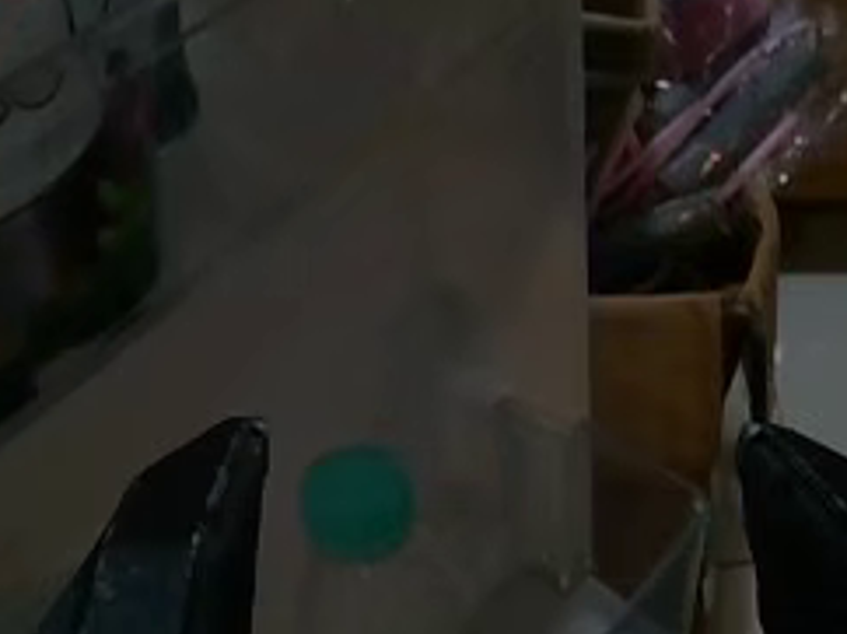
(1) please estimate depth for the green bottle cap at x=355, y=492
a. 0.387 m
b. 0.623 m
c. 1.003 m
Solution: a
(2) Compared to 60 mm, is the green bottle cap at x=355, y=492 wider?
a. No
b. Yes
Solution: a
